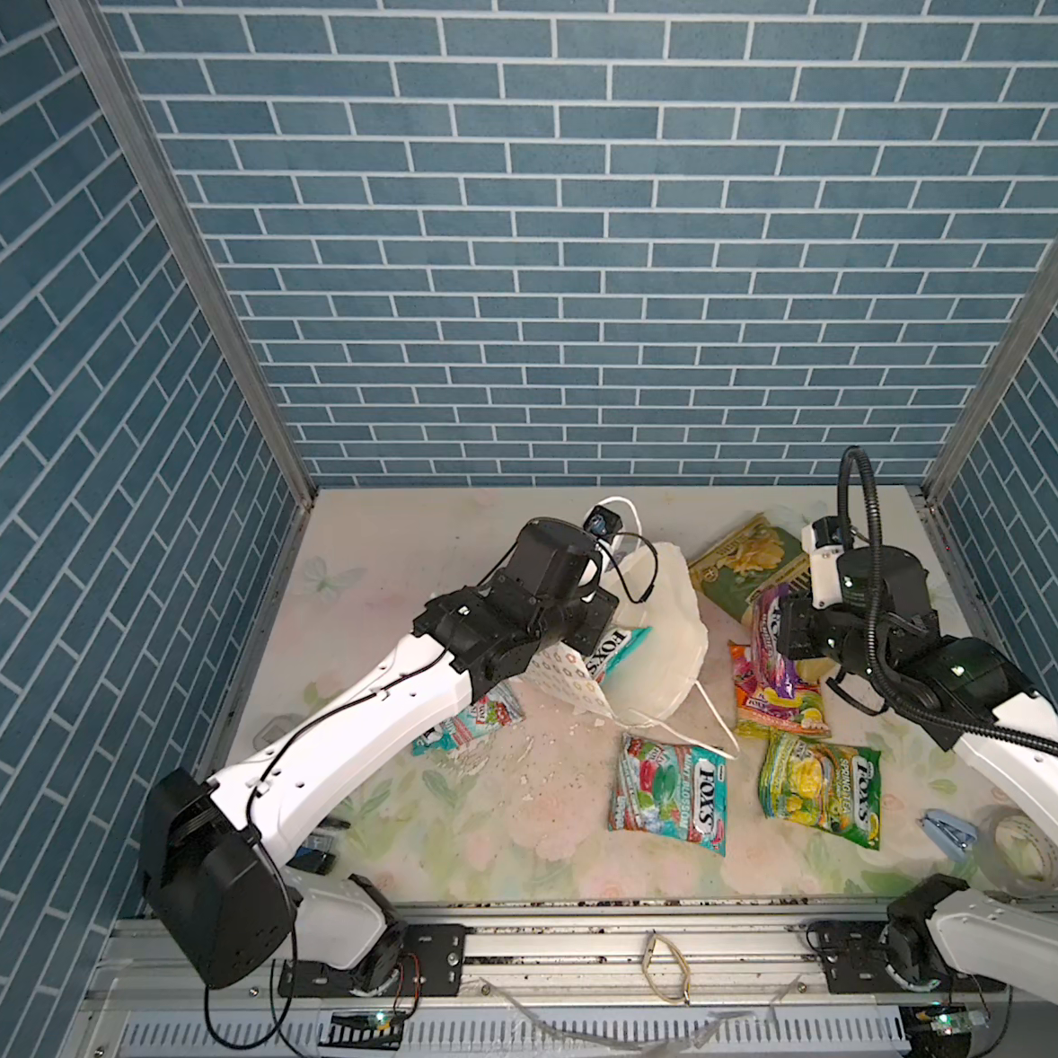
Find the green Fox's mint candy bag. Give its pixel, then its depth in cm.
(500, 709), 92.7 cm
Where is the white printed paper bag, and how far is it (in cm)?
(656, 687), 88.1 cm
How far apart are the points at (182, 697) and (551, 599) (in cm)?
63.9
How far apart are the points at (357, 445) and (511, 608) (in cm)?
76.3
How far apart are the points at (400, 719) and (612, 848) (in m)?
0.47
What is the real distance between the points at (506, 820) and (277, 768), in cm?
47.9
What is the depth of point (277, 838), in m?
0.42
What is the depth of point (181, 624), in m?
0.90
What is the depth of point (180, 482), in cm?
90.1
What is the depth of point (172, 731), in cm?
88.6
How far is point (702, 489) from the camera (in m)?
1.25
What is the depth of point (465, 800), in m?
0.87
